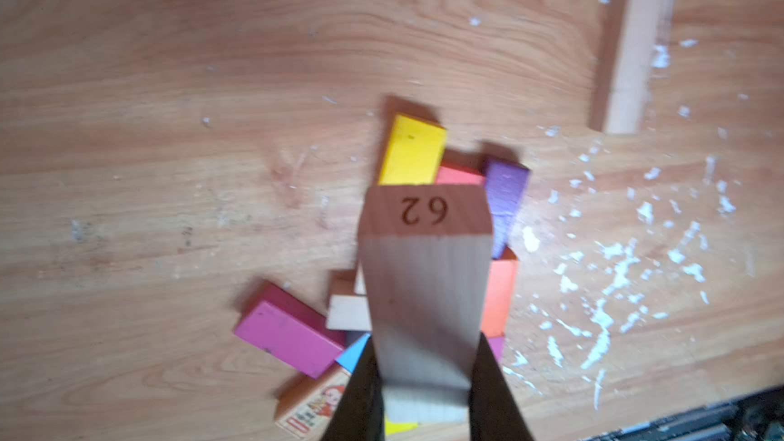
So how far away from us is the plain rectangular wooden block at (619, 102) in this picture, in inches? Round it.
7 in.
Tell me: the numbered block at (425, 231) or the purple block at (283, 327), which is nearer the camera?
The numbered block.
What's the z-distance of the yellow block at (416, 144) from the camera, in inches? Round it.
7 in.
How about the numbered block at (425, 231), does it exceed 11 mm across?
Yep.
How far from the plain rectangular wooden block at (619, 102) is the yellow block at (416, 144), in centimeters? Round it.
13 cm.
